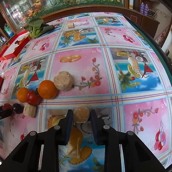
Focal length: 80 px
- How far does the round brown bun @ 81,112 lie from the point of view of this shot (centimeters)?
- roughly 10.7 centimeters
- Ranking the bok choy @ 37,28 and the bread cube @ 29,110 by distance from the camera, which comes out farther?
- the bok choy
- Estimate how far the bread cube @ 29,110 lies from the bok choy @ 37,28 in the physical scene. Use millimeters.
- roughly 361 millimeters
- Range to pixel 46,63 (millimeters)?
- roughly 194 millimeters
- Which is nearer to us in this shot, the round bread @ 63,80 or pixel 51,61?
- the round bread @ 63,80
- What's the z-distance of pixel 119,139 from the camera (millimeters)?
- roughly 62 millimeters
